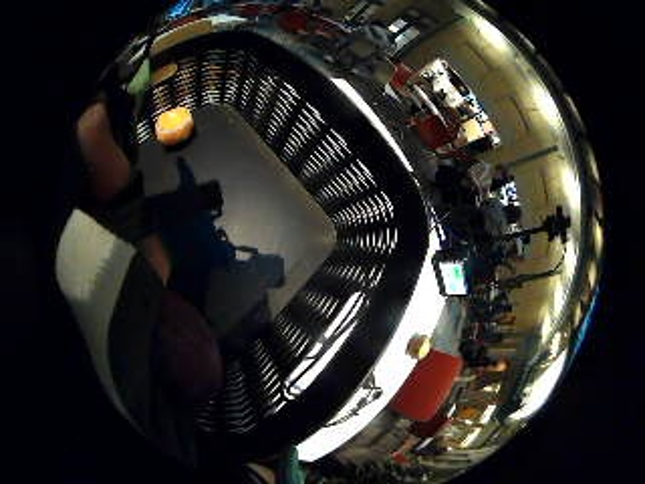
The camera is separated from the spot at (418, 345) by 25.1 cm.
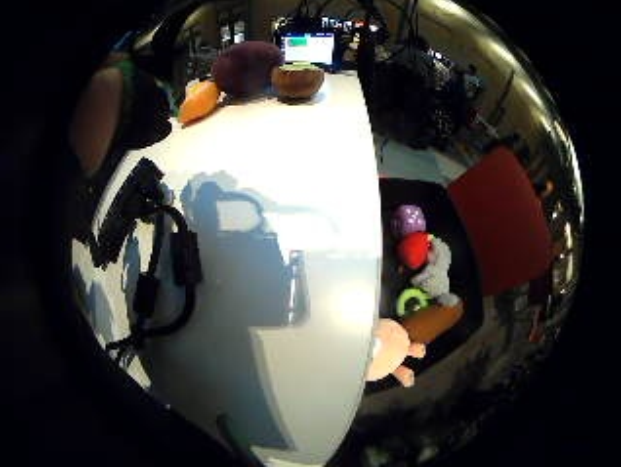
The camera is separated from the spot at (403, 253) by 30.0 cm.
